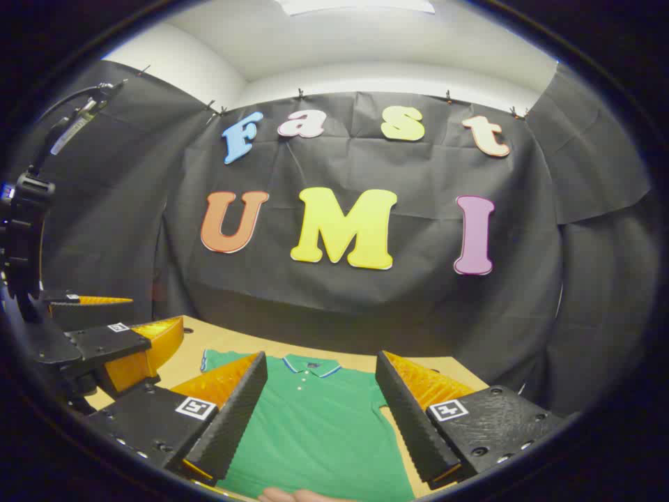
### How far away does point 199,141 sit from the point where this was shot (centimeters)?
93.3 centimeters

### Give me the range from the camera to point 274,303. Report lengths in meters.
0.738 meters

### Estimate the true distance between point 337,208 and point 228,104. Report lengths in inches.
47.3 inches

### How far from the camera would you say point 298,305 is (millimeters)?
725 millimeters

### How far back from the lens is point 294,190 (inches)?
32.5 inches

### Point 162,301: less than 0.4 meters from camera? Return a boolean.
False

